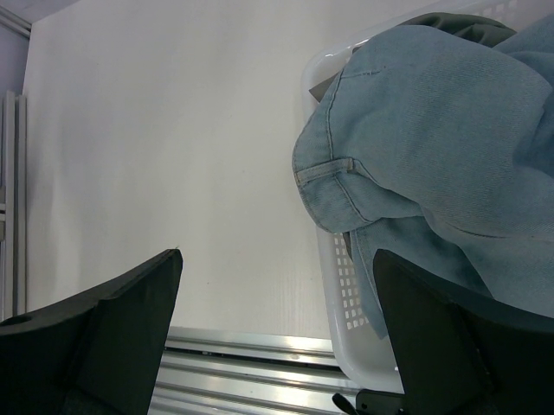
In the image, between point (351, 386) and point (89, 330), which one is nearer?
point (89, 330)

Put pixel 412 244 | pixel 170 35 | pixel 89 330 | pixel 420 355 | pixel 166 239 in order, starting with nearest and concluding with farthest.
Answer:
pixel 89 330, pixel 420 355, pixel 412 244, pixel 166 239, pixel 170 35

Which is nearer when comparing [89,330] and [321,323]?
[89,330]

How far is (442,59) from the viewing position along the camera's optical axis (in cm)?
24.2

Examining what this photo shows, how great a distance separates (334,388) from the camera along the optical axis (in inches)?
16.16

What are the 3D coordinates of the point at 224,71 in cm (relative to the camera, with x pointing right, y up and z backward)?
(-9.3, 23.3, -56.1)

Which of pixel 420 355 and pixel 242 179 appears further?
pixel 242 179

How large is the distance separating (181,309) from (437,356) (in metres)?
0.49

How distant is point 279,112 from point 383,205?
0.879 feet

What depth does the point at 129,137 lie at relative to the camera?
0.63 m

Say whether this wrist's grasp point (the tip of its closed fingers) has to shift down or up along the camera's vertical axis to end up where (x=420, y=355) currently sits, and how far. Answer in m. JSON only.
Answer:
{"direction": "down", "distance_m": 0.024}

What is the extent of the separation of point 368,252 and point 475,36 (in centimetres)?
22.5

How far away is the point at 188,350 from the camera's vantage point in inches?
20.05

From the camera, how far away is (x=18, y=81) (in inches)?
32.37

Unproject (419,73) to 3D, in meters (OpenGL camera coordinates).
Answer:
(0.103, 0.102, -0.249)

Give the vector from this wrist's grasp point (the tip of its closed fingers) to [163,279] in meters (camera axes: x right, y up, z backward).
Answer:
(-0.041, -0.006, 0.025)

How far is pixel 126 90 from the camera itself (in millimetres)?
656

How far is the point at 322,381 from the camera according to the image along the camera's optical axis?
418 mm

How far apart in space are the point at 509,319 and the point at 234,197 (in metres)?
0.46

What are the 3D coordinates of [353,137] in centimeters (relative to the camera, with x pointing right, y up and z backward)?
(6.4, 6.5, -29.9)

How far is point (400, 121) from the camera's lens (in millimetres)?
259

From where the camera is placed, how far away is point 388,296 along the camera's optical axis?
13.0cm

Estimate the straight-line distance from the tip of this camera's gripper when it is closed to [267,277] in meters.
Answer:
0.33

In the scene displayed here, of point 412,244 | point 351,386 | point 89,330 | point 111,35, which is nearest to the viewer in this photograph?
point 89,330

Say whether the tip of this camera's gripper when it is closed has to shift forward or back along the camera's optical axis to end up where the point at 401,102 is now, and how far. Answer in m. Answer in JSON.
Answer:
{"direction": "forward", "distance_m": 0.109}

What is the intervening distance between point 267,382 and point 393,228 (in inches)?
11.00

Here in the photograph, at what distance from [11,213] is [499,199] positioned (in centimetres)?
86.6
